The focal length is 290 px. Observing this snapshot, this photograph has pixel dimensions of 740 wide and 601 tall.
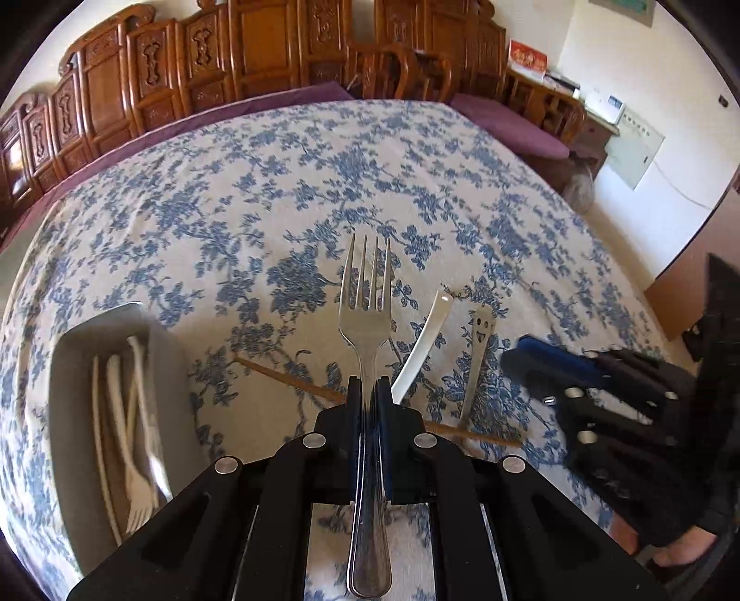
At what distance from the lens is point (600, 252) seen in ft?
1.004

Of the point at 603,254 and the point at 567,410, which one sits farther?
the point at 603,254

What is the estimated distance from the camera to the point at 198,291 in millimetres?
218

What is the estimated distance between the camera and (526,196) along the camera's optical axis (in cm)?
34.4

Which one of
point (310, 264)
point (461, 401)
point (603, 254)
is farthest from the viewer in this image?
point (603, 254)

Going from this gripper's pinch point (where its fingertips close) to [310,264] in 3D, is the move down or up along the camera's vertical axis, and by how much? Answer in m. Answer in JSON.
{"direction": "up", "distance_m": 0.078}

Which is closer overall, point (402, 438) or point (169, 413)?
point (402, 438)

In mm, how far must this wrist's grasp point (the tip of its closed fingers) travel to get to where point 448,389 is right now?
88

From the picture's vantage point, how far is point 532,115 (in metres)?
0.914

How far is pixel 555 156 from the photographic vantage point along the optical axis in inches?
30.76

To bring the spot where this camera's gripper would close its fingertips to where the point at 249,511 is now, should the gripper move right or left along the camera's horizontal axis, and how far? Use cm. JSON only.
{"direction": "left", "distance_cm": 3.4}

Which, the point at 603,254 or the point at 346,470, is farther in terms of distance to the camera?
the point at 603,254

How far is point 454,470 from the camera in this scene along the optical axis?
66 millimetres

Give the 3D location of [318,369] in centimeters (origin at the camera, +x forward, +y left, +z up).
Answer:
(19.4, 3.6, -3.8)

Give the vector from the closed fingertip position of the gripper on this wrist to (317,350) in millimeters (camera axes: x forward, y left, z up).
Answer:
(71, 37, 9)

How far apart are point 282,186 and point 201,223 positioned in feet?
0.341

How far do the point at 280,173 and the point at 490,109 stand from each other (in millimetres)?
1056

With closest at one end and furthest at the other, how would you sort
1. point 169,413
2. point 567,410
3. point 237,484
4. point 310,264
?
point 237,484
point 567,410
point 169,413
point 310,264

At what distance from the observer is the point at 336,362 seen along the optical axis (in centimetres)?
19.9

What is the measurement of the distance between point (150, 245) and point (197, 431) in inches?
8.30

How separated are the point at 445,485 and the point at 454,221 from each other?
280mm

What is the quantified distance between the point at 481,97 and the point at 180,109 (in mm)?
1353

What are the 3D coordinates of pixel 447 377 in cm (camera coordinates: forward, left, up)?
(19.9, -5.7, -4.6)

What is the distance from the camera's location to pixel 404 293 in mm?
234

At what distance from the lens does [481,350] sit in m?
0.211

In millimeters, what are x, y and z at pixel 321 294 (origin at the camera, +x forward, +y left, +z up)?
(226, 39, 16)

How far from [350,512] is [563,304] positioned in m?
0.271
